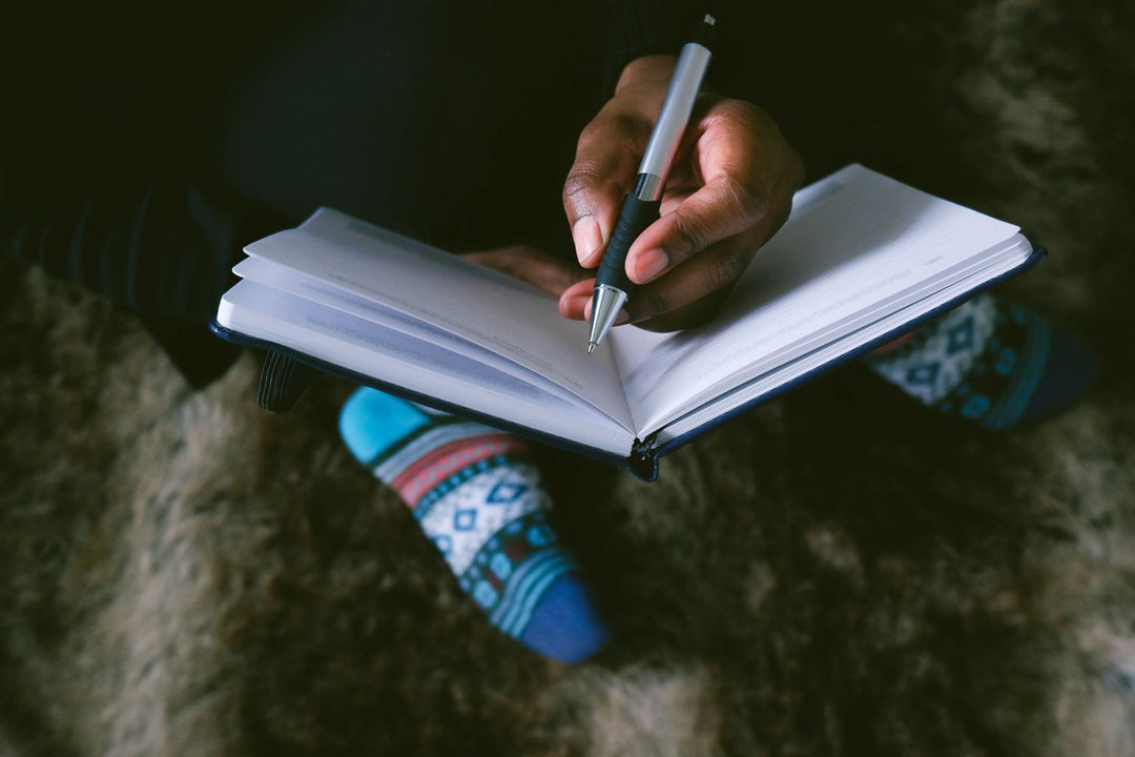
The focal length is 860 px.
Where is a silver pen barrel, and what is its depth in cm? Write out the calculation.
Pixel: (672, 120)
Opposite edges: (643, 199), (699, 44)
Size in pixels = sqrt((699 - 643)^2 + (199 - 44)^2) = 165 px
Actual size ≈ 5.6 cm
Depth = focal length * actual size / size in pixels = 860 * 5.6 / 165 = 29.2 cm
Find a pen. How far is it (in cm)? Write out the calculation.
Pixel: (648, 182)
Opposite edges: (586, 350), (709, 16)
Size in pixels = sqrt((709 - 586)^2 + (350 - 16)^2) = 356 px
Actual size ≈ 11.6 cm
Depth = focal length * actual size / size in pixels = 860 * 11.6 / 356 = 28.0 cm
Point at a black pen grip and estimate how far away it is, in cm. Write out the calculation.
Pixel: (624, 241)
Opposite edges: (607, 284), (642, 200)
Size in pixels = sqrt((642 - 607)^2 + (284 - 200)^2) = 91 px
Actual size ≈ 2.9 cm
Depth = focal length * actual size / size in pixels = 860 * 2.9 / 91 = 27.4 cm
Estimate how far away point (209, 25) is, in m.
0.401
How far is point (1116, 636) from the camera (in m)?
0.434
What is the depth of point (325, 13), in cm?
39.0
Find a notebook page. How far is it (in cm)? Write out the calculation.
Pixel: (411, 366)
Opposite edges: (224, 298), (633, 441)
Size in pixels = sqrt((633 - 224)^2 + (441 - 298)^2) = 433 px
Actual size ≈ 13.2 cm
Depth = focal length * actual size / size in pixels = 860 * 13.2 / 433 = 26.2 cm
